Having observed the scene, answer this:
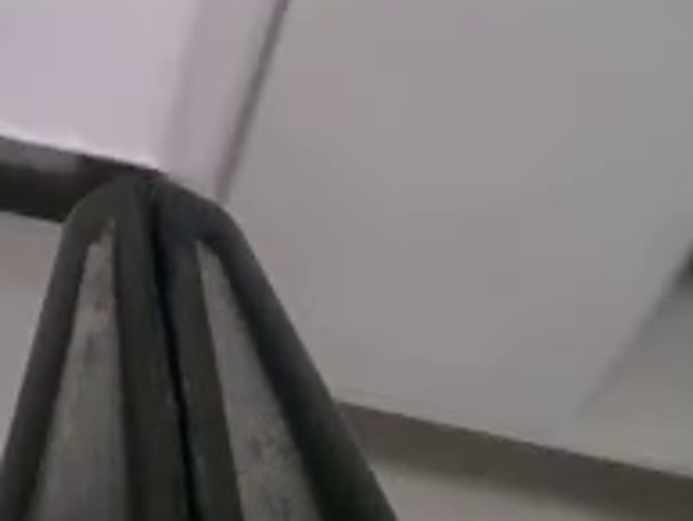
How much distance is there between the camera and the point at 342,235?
541mm

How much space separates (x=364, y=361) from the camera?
0.601m

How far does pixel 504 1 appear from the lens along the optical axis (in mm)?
468

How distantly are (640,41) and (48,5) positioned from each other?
36.9 cm

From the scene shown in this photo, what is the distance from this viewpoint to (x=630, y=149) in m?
0.521

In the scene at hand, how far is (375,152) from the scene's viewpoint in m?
0.510

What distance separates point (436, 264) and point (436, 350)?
0.058 meters

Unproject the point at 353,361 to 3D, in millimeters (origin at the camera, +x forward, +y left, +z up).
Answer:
(600, 0, -50)

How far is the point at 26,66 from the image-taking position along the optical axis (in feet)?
2.390

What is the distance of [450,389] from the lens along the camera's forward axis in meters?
0.620

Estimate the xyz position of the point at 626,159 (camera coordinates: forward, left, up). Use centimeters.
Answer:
(52.5, -11.0, 4.2)

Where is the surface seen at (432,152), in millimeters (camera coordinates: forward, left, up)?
(513, -32, 45)

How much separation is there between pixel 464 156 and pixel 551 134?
0.034m

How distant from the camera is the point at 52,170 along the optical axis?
0.772 meters

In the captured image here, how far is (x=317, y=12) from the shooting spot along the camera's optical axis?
0.461 meters
